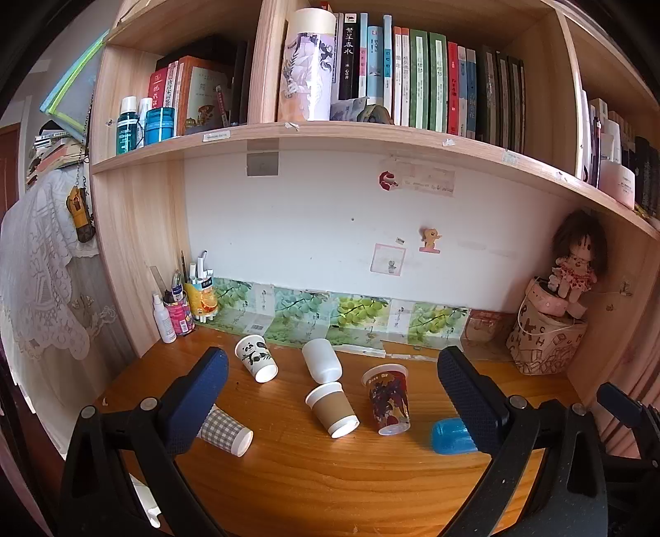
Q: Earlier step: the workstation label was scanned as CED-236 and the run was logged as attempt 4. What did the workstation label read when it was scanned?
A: The workstation label read CED-236.
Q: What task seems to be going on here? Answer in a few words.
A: Picking up cups from a desk
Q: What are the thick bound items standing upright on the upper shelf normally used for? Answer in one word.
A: Reading
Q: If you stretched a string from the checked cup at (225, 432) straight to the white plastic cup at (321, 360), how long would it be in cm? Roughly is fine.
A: 24
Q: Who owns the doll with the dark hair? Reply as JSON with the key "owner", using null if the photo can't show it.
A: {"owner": null}
